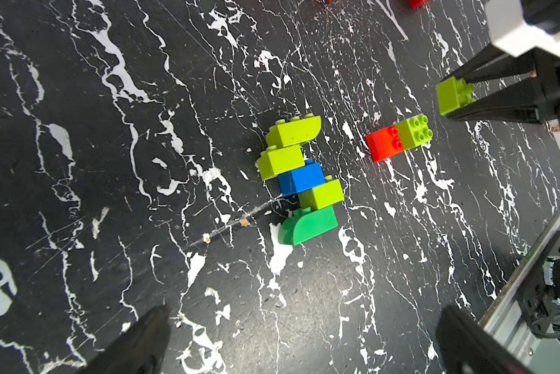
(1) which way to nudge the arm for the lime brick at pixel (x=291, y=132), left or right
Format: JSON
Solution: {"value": "left"}
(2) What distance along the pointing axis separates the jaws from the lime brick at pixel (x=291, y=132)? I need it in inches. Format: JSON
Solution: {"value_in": 6.6}
